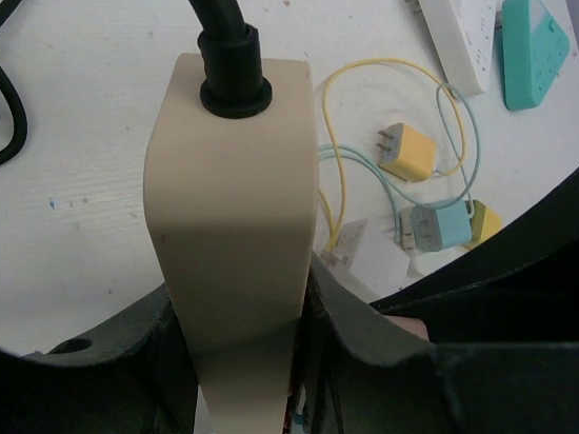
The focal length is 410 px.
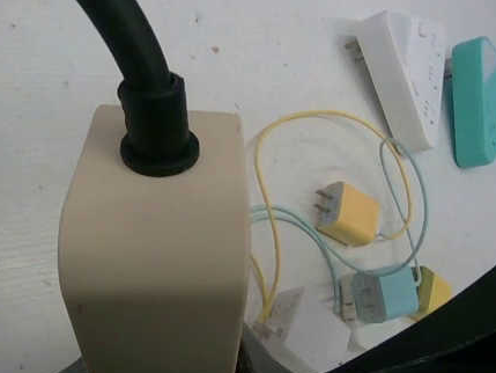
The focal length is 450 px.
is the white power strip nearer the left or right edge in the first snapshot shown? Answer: right
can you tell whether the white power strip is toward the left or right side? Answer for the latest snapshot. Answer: right
